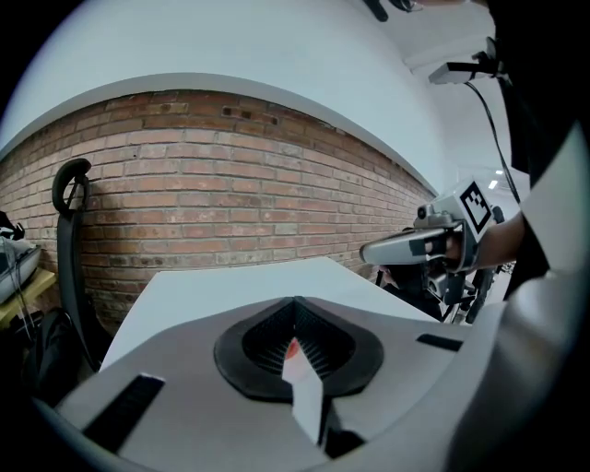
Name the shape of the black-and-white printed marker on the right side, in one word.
square

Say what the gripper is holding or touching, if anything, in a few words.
a thin white piece with a red tip

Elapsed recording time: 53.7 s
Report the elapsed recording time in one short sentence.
The elapsed recording time is 53.7 s.

Determine whether the point at (220, 159) is located at a distance greater than 10 inches from the camera. (Y/N)
Y

I need to know if the point at (261, 300) is closer than 30 inches to the camera. (Y/N)
Y

What's the depth to the point at (372, 238)?
Roughly 37.5 inches.

Which has the larger depth value, the point at (366, 307) or the brick wall at (231, 185)?
It would be the brick wall at (231, 185).

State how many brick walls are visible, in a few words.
one brick wall

